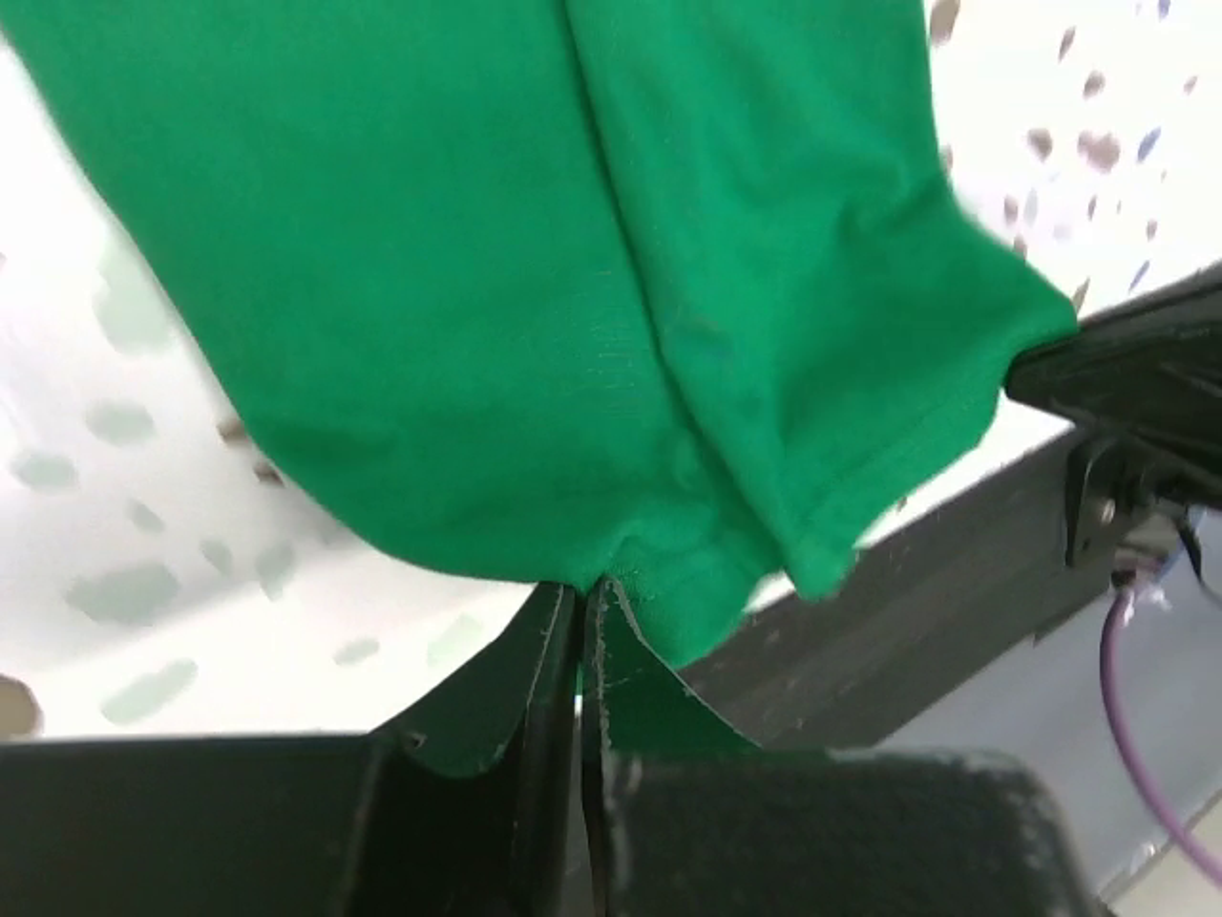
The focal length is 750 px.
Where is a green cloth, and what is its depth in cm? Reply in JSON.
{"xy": [579, 291], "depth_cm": 18.9}
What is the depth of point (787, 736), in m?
0.305
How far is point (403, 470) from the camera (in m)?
0.180
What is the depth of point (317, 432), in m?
0.167
